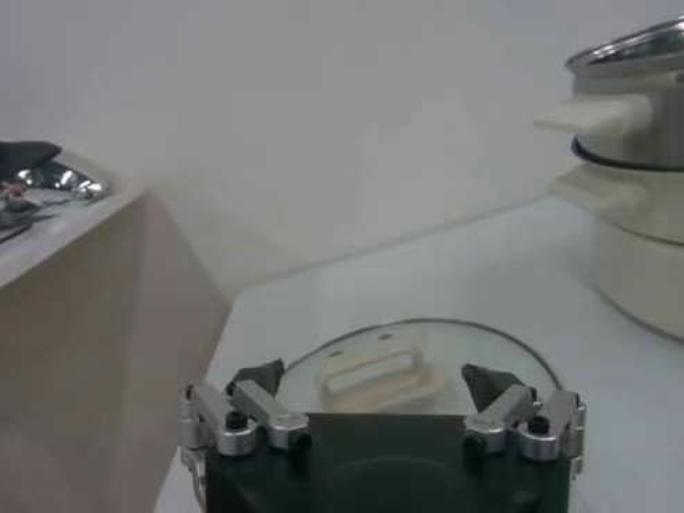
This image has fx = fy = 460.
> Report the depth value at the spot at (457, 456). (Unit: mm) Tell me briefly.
Maybe 141 mm.
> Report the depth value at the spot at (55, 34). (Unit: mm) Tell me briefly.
Maybe 600 mm.
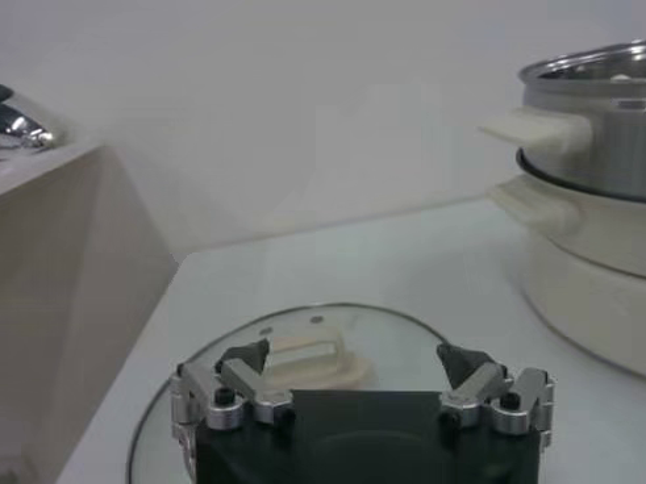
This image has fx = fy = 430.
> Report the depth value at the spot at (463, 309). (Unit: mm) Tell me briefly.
Maybe 437 mm.
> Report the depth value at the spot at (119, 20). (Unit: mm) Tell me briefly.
Maybe 575 mm.
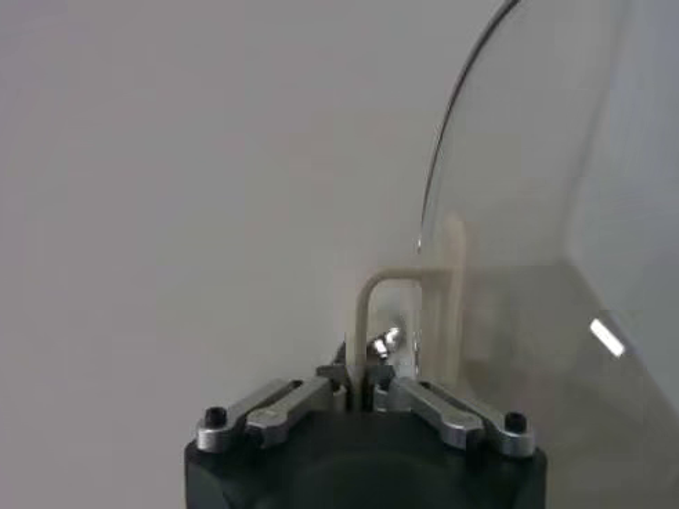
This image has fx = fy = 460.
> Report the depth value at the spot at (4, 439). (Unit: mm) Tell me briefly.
Maybe 824 mm.
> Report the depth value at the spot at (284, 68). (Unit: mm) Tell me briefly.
Maybe 506 mm.
